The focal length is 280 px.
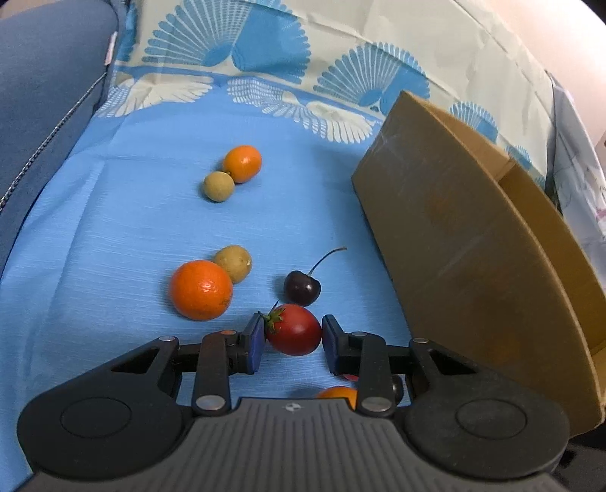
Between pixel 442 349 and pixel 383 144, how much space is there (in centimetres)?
26.0

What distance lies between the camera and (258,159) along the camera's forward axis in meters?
0.26

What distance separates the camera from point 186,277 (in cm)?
15.6

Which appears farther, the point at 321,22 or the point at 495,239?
the point at 321,22

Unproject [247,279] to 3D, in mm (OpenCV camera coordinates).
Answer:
(-36, 20, 209)

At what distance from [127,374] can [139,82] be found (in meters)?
0.47

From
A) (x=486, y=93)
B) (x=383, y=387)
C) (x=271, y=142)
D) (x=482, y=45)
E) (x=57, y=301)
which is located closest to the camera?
(x=383, y=387)

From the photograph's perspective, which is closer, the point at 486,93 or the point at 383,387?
the point at 383,387

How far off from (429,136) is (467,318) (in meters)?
0.16

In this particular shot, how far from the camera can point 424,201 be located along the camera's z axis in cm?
22.9

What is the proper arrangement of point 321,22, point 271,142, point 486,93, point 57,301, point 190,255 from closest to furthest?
point 57,301
point 190,255
point 271,142
point 321,22
point 486,93

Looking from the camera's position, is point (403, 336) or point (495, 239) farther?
point (403, 336)

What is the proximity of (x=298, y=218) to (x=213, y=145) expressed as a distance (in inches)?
5.09

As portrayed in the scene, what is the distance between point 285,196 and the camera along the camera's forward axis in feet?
0.93

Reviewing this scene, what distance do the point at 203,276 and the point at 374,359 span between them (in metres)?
0.11

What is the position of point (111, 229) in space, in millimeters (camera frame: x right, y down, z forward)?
(-145, -19, 189)

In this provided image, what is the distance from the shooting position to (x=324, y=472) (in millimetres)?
40

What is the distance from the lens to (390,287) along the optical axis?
257 millimetres

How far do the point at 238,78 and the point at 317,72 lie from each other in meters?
0.14

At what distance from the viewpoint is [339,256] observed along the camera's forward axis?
25.9 cm

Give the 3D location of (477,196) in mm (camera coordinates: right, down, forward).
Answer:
(136, -43, 176)

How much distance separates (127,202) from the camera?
21.0 cm

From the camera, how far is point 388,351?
0.10 metres
